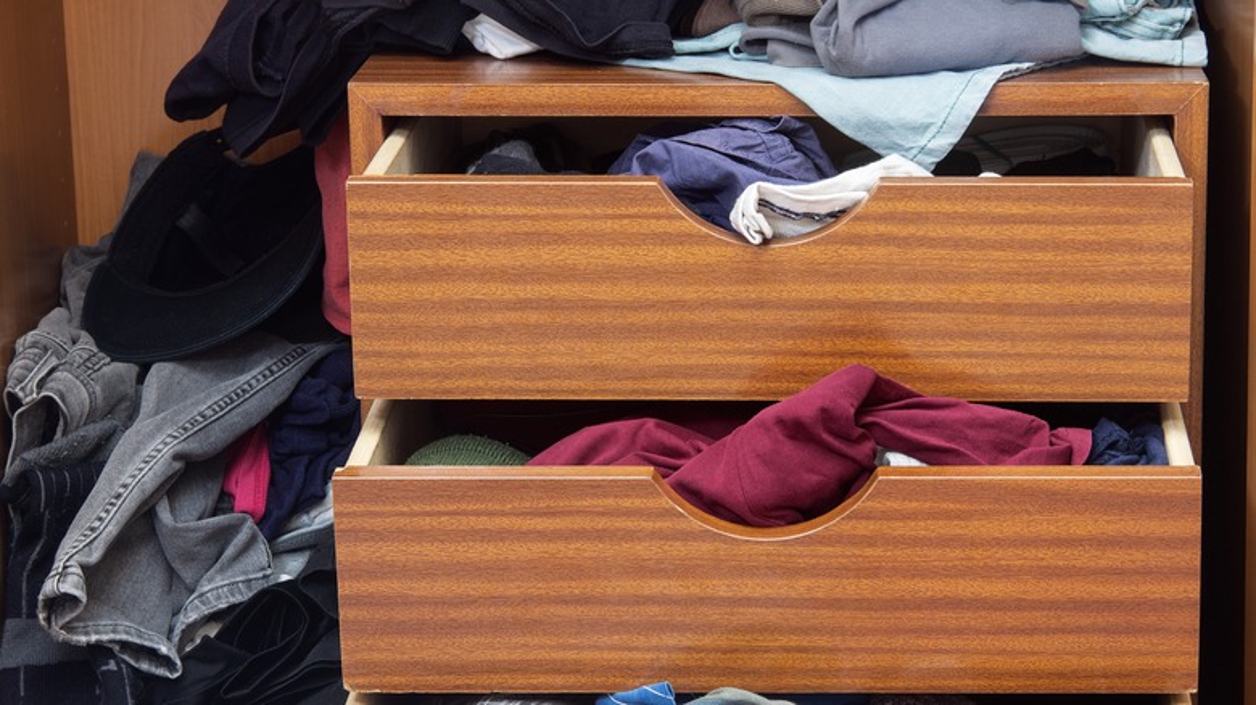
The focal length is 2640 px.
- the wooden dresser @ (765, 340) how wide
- 0.6 m
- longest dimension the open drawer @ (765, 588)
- 0.6 m
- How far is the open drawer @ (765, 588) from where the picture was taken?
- 1.9 m
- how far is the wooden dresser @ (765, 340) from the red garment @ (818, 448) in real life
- 0.1 m
